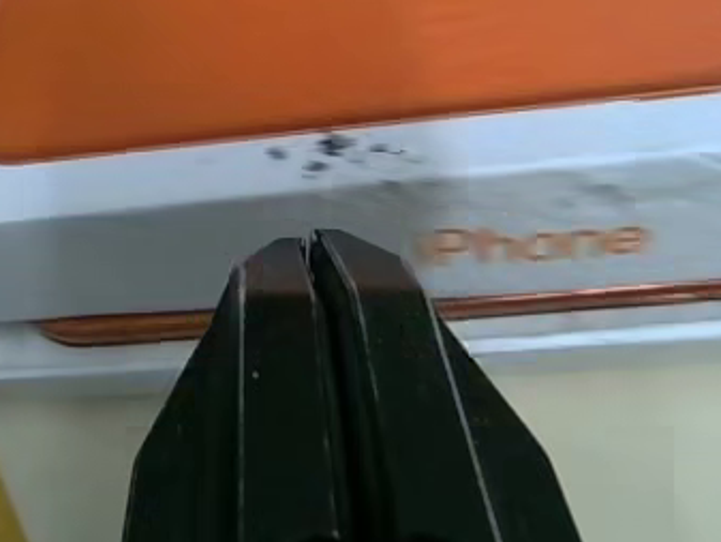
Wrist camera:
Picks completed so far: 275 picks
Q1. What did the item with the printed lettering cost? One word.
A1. Unknown

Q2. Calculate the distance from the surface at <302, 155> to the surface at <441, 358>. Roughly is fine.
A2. Approx. 4 cm

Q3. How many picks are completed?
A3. 275 picks

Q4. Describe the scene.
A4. A dark, two-fingered gripper points at the side of a white and orange item with "iPhone" printed on it in orange. There are some dark smudges near its orange surface. A pale, plain surface lies below it, with a bit of yellow at the lower left.

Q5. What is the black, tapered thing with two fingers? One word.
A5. Gripper

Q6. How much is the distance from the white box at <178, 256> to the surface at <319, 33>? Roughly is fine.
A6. Approx. 4 cm

